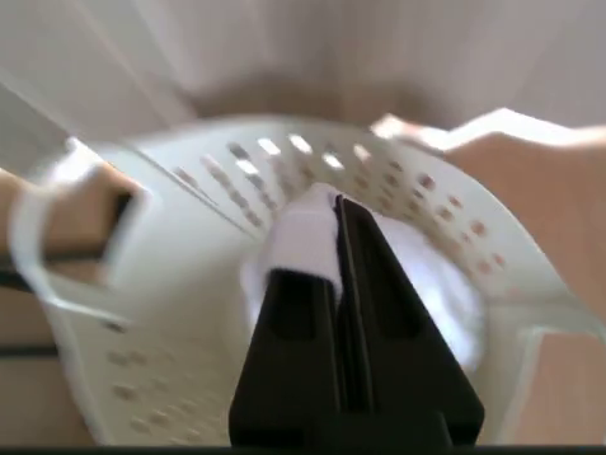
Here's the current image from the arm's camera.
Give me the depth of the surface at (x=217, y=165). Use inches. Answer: 18.1 inches
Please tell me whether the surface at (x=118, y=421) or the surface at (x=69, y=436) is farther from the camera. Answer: the surface at (x=69, y=436)
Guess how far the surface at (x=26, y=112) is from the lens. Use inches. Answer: 25.8 inches
